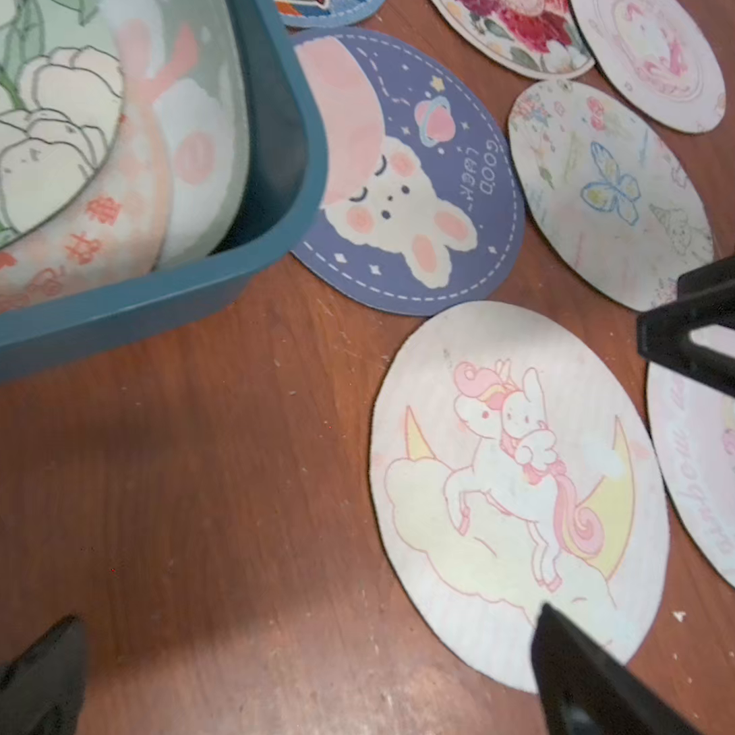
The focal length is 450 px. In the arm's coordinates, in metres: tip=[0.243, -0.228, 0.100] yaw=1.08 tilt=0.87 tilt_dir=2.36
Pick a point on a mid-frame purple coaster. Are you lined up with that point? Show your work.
Mid-frame purple coaster: at (411, 241)
Spot straight below the gripper: (241, 589)
Gap right in the picture ≈ 0.083 m
Gap up in the picture ≈ 0.159 m
Picture right, in the arm's axes = (cos(yaw), sin(yaw)) = (cos(1.08), sin(1.08)) = (0.471, 0.882)
Picture up, in the arm's axes = (-sin(yaw), cos(yaw)) = (-0.882, 0.471)
Move = gap right · picture right + gap up · picture up = 0.083 · (0.471, 0.882) + 0.159 · (-0.882, 0.471) = (-0.101, 0.148) m
Goal = tip + move = (0.243, -0.228) + (-0.101, 0.148) = (0.142, -0.080) m
Distance to move = √((-0.101)² + 0.148²) = 0.179 m
Lined up (within 0.02 m)? 0.179 ≥ 0.02, so no
